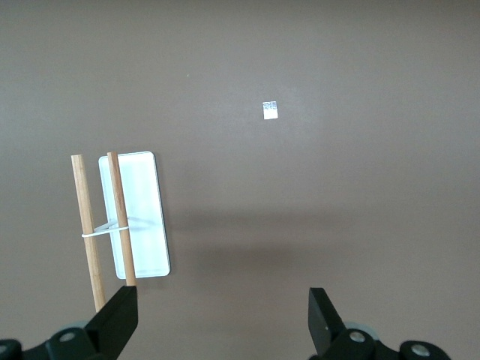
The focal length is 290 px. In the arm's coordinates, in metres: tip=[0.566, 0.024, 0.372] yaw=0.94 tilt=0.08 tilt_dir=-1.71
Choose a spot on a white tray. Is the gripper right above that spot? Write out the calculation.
White tray: at (142, 217)
Spot straight below the gripper: (251, 191)
Offset right in the image ~ -0.204 m
Offset up in the image ~ -0.046 m
Image right, in the arm's axes = (cos(yaw), sin(yaw)) = (cos(0.94), sin(0.94)) = (0.590, 0.808)
Image up, in the arm's axes = (-sin(yaw), cos(yaw)) = (-0.808, 0.590)
Move = offset right * image right + offset up * image up = -0.204 * (0.590, 0.808) + (-0.046) * (-0.808, 0.590) = (-0.083, -0.192) m
New position = tip + move = (0.566, 0.024) + (-0.083, -0.192) = (0.483, -0.168) m
Length of the move = sqrt((-0.083)**2 + (-0.192)**2) = 0.209 m
Lined up (within 0.02 m)? 0.209 >= 0.02, so no
